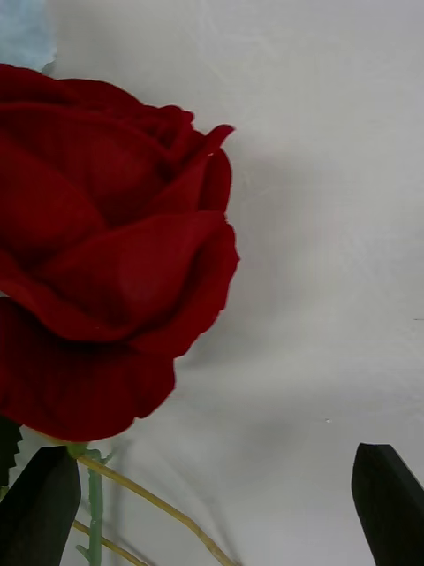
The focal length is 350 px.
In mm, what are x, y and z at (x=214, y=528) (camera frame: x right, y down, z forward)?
(3, 123, 173)

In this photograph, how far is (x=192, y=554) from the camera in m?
0.18

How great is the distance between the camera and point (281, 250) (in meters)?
0.13

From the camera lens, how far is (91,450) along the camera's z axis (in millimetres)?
161

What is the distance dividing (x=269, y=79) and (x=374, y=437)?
5.78 inches

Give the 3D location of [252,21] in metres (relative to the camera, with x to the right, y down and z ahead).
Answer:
(0.014, -0.081, 0.106)

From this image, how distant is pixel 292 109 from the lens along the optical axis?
0.368ft

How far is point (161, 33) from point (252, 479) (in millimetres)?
182

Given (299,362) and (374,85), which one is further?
(299,362)

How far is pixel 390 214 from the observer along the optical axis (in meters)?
0.12

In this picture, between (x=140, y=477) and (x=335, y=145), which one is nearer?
(x=335, y=145)

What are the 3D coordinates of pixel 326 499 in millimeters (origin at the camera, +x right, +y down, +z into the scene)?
(56, 101, 161)

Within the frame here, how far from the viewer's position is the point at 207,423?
0.15 m

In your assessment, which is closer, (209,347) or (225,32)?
(225,32)

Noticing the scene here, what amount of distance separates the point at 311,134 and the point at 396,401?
11.1cm

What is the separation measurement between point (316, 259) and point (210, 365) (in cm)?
6.0

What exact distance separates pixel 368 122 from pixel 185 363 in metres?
0.11

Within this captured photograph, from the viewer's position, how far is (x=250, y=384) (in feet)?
0.48

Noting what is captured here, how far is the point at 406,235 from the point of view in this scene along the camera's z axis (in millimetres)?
122

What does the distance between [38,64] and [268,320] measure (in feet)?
0.40

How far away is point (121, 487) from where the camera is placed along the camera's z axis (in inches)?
6.66
